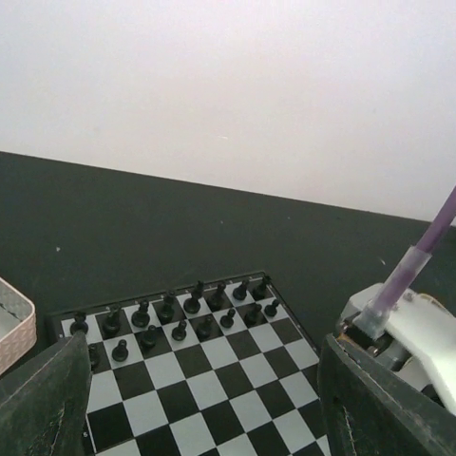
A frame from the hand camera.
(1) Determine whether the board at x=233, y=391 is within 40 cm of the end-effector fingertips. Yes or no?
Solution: yes
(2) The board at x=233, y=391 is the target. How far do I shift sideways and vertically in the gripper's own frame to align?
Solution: right: 2.5 cm, down: 22.5 cm
